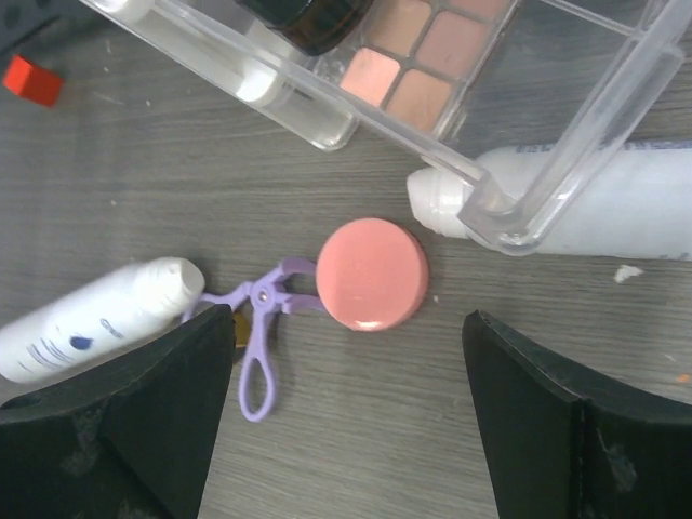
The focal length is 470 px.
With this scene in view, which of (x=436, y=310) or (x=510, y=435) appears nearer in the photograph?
(x=510, y=435)

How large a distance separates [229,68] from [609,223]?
0.16 metres

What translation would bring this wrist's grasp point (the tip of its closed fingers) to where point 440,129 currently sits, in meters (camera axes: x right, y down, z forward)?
(0.031, -0.063, 0.004)

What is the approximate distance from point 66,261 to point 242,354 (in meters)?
0.17

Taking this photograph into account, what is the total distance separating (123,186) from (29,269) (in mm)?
114

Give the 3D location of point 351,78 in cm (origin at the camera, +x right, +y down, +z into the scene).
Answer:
(0.2, -6.4, 16.7)

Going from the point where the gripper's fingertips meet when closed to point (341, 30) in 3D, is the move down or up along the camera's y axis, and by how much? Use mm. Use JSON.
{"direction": "up", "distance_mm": 96}

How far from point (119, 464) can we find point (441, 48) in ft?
0.48

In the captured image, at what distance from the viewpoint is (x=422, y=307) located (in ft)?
0.75

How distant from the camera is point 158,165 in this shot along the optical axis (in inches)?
12.34

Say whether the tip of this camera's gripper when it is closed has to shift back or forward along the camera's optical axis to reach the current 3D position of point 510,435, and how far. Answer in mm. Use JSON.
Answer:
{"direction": "back", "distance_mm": 45}

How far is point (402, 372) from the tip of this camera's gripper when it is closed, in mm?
94

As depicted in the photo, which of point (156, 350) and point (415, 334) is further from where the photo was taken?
point (415, 334)

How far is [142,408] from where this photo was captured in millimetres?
86

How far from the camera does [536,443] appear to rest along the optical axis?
9.0 centimetres

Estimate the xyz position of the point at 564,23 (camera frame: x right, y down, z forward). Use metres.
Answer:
(0.101, -0.109, 0.213)

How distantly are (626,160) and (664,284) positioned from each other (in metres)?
0.06

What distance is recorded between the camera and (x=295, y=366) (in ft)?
0.84

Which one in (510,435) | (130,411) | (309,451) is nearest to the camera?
(130,411)

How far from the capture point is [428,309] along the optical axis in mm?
228

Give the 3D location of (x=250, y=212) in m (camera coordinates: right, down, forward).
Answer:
(-0.056, -0.028, 0.279)

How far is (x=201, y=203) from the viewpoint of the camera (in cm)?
29.5

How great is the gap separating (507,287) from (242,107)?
0.19 meters

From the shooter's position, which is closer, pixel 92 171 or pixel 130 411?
pixel 130 411

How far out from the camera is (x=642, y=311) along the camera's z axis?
0.19 m

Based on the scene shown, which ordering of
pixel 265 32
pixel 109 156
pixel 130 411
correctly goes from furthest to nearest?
pixel 109 156 > pixel 265 32 > pixel 130 411

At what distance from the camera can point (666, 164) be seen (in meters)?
0.16
